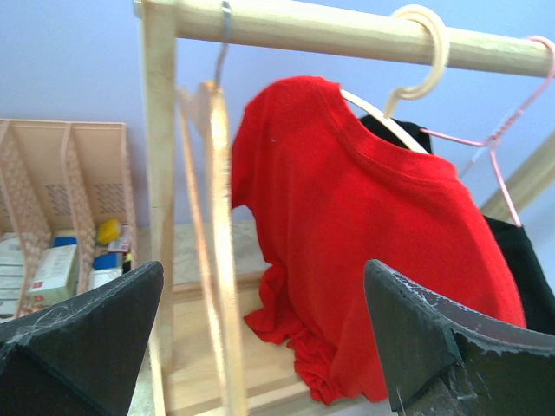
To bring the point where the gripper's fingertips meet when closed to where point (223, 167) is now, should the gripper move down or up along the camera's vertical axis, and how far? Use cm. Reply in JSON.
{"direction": "up", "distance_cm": 4.9}

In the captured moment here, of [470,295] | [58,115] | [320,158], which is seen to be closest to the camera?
[470,295]

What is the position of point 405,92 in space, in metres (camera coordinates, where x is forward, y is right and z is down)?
(0.267, 0.098, -0.095)

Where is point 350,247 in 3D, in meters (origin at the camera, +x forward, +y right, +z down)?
(0.368, 0.075, 0.040)

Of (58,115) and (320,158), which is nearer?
(320,158)

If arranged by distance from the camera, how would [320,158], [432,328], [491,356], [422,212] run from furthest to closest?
[320,158] > [422,212] > [432,328] > [491,356]

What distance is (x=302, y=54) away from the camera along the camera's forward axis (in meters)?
0.577

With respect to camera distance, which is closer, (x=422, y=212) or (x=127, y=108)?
(x=422, y=212)

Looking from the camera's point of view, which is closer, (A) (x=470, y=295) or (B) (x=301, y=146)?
(A) (x=470, y=295)

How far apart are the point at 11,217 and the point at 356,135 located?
1.715 feet

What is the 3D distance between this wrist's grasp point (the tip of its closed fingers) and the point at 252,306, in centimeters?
56.1

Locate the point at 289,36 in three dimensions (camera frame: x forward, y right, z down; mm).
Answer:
(205, 4, -107)

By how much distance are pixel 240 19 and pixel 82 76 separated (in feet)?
1.402

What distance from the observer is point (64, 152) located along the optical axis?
1.648ft

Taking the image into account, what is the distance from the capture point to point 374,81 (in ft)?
2.171

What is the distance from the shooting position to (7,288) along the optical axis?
0.574m

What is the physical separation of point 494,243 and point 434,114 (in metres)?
0.617

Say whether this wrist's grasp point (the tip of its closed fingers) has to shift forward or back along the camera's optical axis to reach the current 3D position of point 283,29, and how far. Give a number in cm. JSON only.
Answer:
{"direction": "forward", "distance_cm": 5.3}

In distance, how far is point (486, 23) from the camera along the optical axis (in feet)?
2.059

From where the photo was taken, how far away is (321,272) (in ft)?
1.450

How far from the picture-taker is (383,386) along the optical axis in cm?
40.3

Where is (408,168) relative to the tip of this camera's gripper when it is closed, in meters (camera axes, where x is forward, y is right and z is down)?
(0.128, 0.112, -0.060)

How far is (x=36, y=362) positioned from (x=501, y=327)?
0.102 metres

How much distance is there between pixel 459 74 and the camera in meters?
0.708

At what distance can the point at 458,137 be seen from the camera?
2.822 ft

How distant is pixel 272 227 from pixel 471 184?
67.2cm

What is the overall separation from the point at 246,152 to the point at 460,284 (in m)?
0.349
